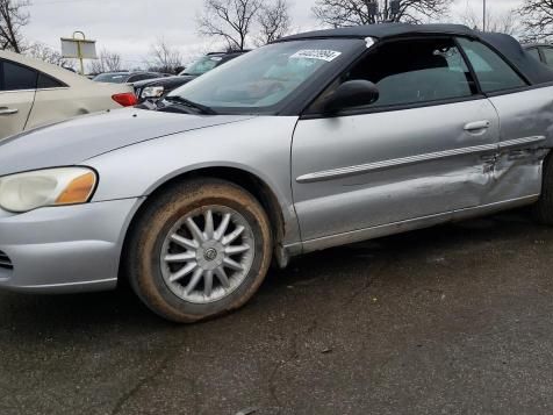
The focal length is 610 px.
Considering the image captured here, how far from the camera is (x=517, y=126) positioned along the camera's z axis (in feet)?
12.5

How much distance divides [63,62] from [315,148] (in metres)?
57.8

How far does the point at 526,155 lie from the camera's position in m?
3.90

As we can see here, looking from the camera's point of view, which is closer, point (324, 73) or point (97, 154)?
point (97, 154)

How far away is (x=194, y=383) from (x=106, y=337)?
0.64 metres

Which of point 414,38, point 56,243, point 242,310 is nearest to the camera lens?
point 56,243

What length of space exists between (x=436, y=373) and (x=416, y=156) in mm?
1384

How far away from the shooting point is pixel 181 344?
2.75m

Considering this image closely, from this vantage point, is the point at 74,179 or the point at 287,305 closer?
the point at 74,179

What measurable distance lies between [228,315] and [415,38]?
78.5 inches

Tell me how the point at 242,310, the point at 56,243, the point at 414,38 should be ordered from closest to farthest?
the point at 56,243, the point at 242,310, the point at 414,38

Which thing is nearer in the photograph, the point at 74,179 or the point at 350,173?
the point at 74,179

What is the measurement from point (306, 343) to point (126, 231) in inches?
36.8

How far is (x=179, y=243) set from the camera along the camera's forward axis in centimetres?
286

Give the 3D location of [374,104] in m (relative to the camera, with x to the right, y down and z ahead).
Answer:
(0.55, -0.57, 3.37)

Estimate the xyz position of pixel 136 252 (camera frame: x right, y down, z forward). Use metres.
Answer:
(-0.63, 0.20, 2.78)

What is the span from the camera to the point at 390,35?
3564 millimetres

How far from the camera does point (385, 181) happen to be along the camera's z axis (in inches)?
132

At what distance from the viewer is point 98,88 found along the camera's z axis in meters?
5.52

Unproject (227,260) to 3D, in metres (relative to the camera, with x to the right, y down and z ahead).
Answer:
(-0.24, 0.26, 2.98)

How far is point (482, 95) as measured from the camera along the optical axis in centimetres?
374

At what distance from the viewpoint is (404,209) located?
11.3 feet

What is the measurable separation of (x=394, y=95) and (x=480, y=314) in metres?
1.30
